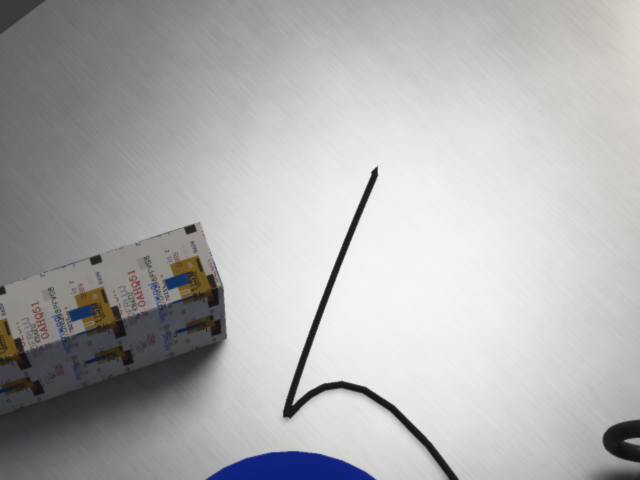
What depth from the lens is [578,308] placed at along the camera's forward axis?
3.060 feet

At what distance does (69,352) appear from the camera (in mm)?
836

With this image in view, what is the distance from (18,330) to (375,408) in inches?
8.64

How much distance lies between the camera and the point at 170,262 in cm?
83.1

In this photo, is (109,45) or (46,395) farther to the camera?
(109,45)

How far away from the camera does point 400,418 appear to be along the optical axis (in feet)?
2.952

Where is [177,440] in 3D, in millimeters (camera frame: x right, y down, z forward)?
(-83, 117, 895)

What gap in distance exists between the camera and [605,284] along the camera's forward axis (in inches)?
36.96

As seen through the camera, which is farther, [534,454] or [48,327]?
[534,454]

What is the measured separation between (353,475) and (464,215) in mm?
182

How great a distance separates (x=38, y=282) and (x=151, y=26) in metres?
0.235

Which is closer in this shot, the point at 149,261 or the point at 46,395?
the point at 149,261

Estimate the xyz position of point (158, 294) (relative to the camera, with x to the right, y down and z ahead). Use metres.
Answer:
(-0.087, 0.029, 0.824)

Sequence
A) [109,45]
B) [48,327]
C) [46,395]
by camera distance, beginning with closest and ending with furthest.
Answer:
[48,327] < [46,395] < [109,45]

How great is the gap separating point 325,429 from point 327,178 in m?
0.160

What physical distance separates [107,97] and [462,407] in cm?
29.6

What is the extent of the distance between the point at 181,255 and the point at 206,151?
14.3 centimetres

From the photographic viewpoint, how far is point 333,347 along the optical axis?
3.012 feet

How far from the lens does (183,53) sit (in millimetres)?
984

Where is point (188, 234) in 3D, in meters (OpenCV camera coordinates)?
(-0.072, -0.003, 0.837)

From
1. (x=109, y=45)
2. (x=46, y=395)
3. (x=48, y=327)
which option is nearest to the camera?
(x=48, y=327)

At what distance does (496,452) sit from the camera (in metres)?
0.899

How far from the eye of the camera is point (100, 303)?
821 millimetres
